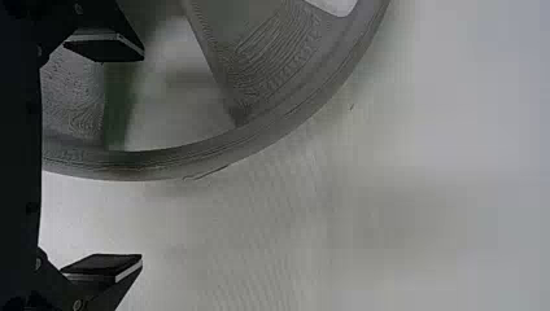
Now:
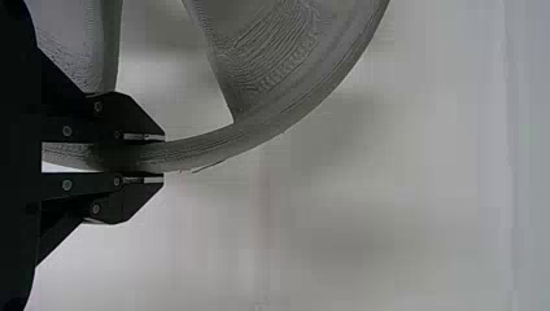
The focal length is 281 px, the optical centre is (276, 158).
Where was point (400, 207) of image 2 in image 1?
[522, 210]
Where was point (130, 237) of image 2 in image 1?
hidden
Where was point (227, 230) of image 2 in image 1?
[275, 254]
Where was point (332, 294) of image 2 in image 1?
out of view
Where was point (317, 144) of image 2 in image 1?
[399, 122]
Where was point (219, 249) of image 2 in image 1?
[265, 282]
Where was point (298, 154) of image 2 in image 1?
[373, 139]
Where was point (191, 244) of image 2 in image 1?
[224, 276]
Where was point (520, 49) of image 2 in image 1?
out of view
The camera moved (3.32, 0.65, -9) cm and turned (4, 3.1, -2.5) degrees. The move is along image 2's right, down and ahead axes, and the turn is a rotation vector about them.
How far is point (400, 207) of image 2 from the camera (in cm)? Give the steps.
Match in image 1: (522, 210)
Lens distortion: small
Without the rotation = (522, 210) rotated by (-4, -3.1, 2.5) degrees = (497, 238)
Parallax in x = 497 − 400 = 97 px
Pixels from centre = 497 − 276 = 221 px
Depth = (focal length × move right − pixels from centre × move ahead) / parallax = (281 × 3.32 − 221 × (-9)) / 97 = (932.92 − (-1989)) / 97 = 2921.92 / 97 = 30.1 cm
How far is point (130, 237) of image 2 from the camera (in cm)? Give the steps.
Match in image 1: hidden, so can't triangulate
Estimated depth ≈ 25.9 cm
